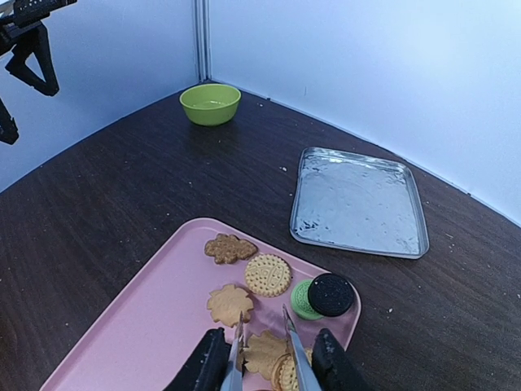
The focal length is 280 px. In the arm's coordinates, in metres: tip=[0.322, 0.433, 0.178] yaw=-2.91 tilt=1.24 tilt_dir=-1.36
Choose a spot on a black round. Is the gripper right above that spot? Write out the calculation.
Black round: at (330, 294)
Where the gripper would land: (261, 390)
Gap right in the image ≈ 0.067 m
Gap up in the image ≈ 0.088 m
Image right, in the arm's axes = (cos(yaw), sin(yaw)) = (cos(-2.91), sin(-2.91)) = (-0.973, -0.230)
Image up, in the arm's axes = (-sin(yaw), cos(yaw)) = (0.230, -0.973)
Move = gap right × image right + gap up × image up = 0.067 × (-0.973, -0.230) + 0.088 × (0.230, -0.973) = (-0.045, -0.101) m
New position = tip + move = (0.322, 0.433) + (-0.045, -0.101) = (0.277, 0.332) m
Length of the move = √((-0.045)² + (-0.101)²) = 0.111 m
Lined up (within 0.02 m)? 0.111 ≥ 0.02, so no
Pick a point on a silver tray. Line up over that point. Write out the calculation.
Silver tray: at (358, 205)
Where the gripper would land: (261, 390)
Gap right in the image ≈ 0.135 m
Gap up in the image ≈ 0.229 m
Image right, in the arm's axes = (cos(yaw), sin(yaw)) = (cos(-2.91), sin(-2.91)) = (-0.973, -0.230)
Image up, in the arm's axes = (-sin(yaw), cos(yaw)) = (0.230, -0.973)
Move = gap right × image right + gap up × image up = 0.135 × (-0.973, -0.230) + 0.229 × (0.230, -0.973) = (-0.079, -0.254) m
New position = tip + move = (0.322, 0.433) + (-0.079, -0.254) = (0.243, 0.179) m
Length of the move = √((-0.079)² + (-0.254)²) = 0.266 m
Lined up to begin with (within 0.02 m)? 0.266 ≥ 0.02, so no
